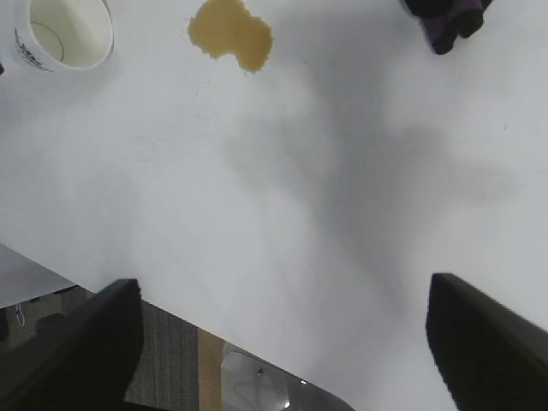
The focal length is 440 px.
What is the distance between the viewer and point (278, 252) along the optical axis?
36.8cm

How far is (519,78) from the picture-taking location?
0.837ft

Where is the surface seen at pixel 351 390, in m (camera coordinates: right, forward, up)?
(0.057, 0.338, -0.149)

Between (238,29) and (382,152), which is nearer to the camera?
(382,152)

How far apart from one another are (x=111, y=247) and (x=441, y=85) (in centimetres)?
39.3

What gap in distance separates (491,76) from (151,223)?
34.2 centimetres

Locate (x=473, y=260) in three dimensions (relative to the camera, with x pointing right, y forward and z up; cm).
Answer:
(12.4, 28.0, -4.1)

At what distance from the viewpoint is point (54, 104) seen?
21.63 inches

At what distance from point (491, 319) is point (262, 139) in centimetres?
29.2

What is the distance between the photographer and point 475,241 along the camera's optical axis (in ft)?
0.911

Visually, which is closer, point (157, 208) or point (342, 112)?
point (342, 112)

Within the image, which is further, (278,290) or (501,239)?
(278,290)

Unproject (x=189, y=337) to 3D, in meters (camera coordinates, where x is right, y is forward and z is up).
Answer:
(-0.316, 1.599, -0.515)

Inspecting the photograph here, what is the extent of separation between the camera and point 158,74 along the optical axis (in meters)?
0.433

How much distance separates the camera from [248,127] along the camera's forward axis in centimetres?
37.4

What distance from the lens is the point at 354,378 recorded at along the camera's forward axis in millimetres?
335

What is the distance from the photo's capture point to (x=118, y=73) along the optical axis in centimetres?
47.0

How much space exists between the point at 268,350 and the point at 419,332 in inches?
5.44

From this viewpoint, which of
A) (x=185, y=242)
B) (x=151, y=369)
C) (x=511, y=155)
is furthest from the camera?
(x=151, y=369)

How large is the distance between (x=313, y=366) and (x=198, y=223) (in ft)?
0.546

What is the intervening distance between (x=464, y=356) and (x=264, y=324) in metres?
0.300

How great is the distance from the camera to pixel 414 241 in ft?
0.984

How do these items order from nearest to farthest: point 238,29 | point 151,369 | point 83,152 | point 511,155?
point 511,155 < point 238,29 < point 83,152 < point 151,369
